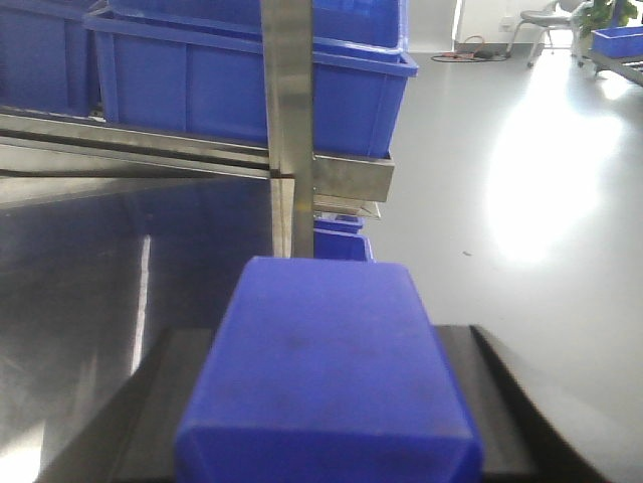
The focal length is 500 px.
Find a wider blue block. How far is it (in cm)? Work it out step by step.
Pixel: (327, 384)
Edge pixels: (203, 370), (450, 370)
Apparent size = 450 - 203 = 247 px
True size ≈ 4.0 cm
Depth = focal length * true size / apparent size = 500 * 4.0 / 247 = 8.1 cm
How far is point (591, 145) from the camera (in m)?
2.789
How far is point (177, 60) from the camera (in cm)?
70.8
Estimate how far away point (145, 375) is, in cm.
9.3
